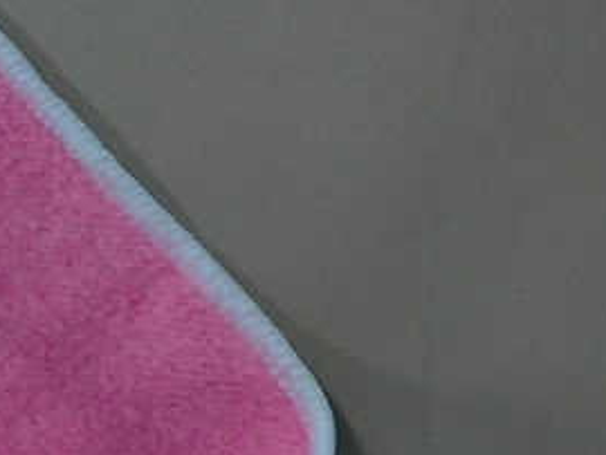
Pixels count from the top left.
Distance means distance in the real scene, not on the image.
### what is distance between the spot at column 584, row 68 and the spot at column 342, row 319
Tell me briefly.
Roughly 7.0cm in a straight line.

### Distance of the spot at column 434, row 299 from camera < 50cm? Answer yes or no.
Yes.

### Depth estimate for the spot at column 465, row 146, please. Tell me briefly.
Depth: 20.7cm.

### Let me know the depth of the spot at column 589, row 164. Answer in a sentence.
It's roughly 20.3cm from the lens.

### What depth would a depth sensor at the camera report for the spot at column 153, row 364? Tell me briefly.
About 22.2cm.

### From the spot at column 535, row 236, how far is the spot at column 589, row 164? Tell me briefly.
~1.7cm

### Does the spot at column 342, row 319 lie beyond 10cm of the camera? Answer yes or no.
Yes.

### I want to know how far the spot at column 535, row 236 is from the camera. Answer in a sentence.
It's roughly 20.8cm from the lens.

